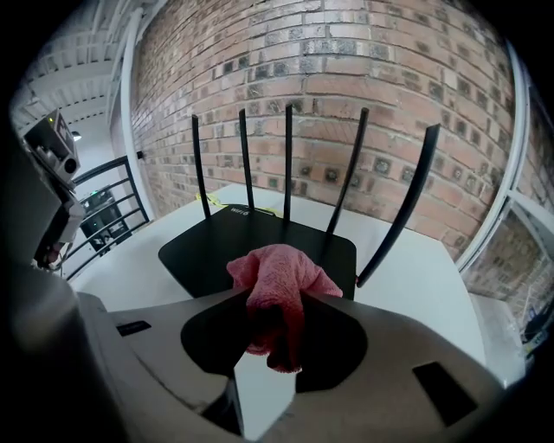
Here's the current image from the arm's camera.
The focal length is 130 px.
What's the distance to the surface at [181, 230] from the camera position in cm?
26.5 cm
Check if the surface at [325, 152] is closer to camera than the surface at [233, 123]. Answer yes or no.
Yes
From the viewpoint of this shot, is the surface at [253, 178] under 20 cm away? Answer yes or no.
No
